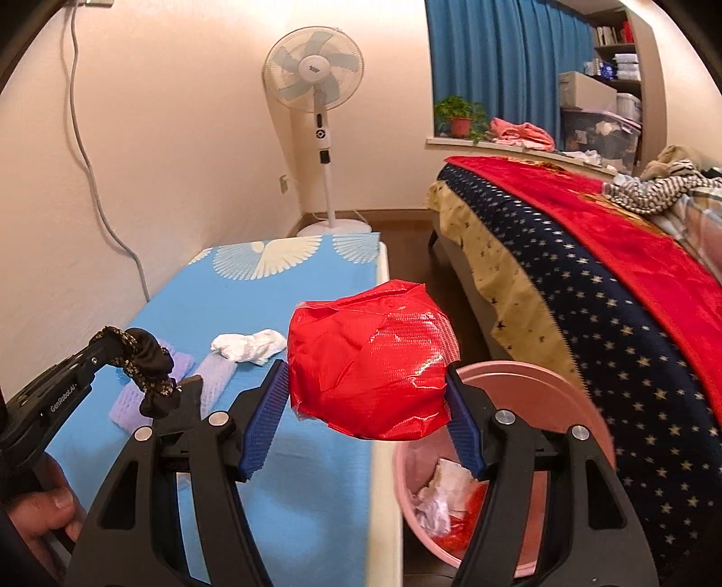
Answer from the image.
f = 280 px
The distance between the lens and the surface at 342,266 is 19.8in.
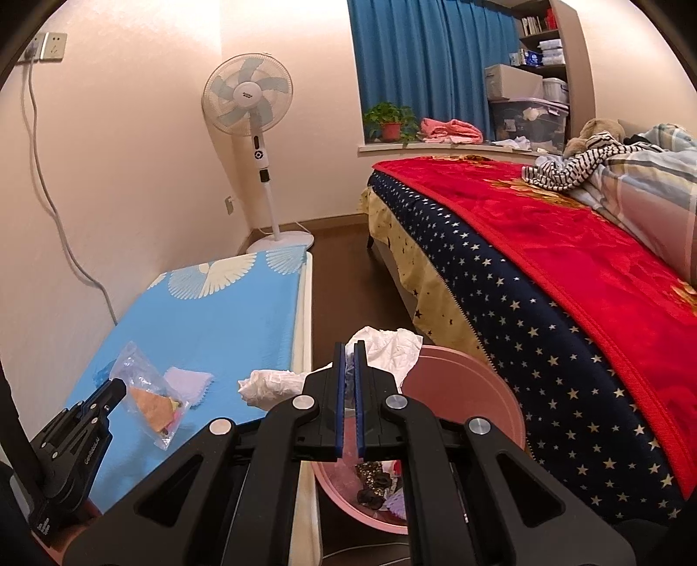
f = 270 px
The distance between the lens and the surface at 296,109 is 49.6in.
